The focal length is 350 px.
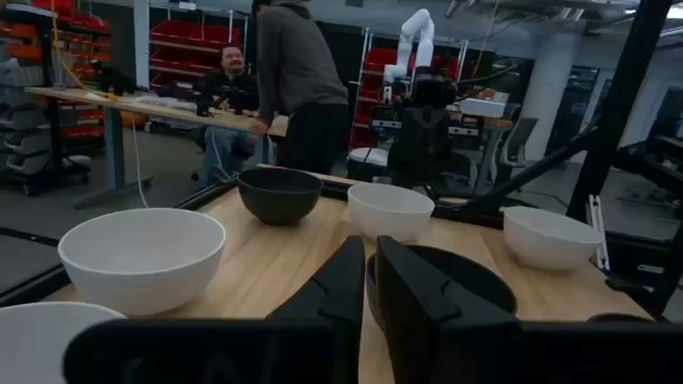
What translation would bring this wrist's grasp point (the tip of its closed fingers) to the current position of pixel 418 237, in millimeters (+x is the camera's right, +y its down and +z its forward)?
(131, 59, 543)

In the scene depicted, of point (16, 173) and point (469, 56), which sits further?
point (469, 56)

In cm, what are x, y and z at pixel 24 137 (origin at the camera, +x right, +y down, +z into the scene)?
(-269.0, -49.6, 287.5)

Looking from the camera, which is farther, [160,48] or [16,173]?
[160,48]

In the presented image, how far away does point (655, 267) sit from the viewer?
71.7 centimetres

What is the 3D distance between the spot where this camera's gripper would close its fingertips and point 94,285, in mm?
306

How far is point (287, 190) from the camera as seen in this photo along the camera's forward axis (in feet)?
2.238

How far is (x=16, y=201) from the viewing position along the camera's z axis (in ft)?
8.957

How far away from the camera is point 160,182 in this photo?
136.81 inches

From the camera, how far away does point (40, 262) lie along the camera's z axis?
79.33 inches

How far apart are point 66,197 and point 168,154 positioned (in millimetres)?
1670

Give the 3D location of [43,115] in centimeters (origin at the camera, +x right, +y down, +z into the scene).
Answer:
(-263.4, -70.4, 299.4)

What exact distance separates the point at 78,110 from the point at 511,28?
5.514 metres

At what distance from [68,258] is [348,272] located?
0.349 metres

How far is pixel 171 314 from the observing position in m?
0.365

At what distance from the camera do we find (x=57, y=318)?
0.250 m

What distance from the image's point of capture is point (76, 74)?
9.454 feet

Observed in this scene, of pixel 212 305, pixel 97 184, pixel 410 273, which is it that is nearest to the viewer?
pixel 410 273

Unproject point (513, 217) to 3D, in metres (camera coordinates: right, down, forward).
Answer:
(0.325, 0.040, 0.658)

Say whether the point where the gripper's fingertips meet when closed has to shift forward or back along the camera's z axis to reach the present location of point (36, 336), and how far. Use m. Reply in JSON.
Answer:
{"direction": "forward", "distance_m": 0.135}

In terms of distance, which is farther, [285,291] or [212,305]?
[285,291]

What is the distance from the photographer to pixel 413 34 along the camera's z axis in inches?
99.51

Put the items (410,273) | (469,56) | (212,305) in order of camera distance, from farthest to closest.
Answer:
(469,56), (212,305), (410,273)

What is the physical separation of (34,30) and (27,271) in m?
1.983

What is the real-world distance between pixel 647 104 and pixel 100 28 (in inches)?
267.48

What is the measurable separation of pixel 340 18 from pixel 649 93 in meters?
4.439

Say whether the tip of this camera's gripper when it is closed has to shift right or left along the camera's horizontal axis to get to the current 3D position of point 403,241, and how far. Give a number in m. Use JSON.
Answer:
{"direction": "right", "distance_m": 0.093}
